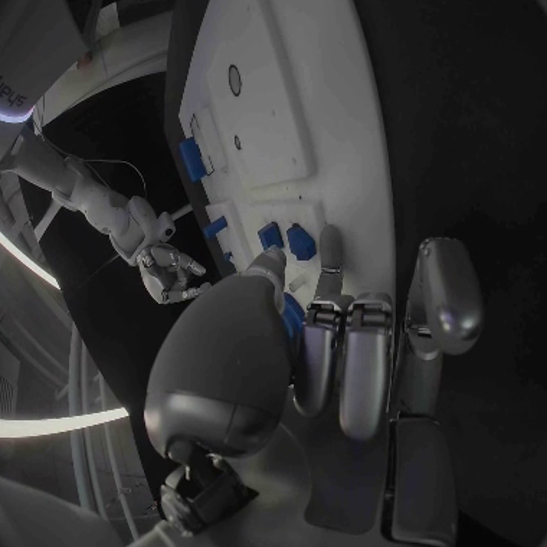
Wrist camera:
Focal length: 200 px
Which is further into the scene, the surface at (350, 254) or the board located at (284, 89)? The surface at (350, 254).
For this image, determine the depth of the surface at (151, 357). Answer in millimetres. ~1309 millimetres.
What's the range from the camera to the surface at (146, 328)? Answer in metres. ~1.298 metres.
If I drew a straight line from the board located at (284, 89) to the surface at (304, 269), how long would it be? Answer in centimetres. ~13.4 centimetres.
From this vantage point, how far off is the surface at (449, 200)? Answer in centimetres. ~6.6 centimetres.
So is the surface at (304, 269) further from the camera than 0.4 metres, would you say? No.
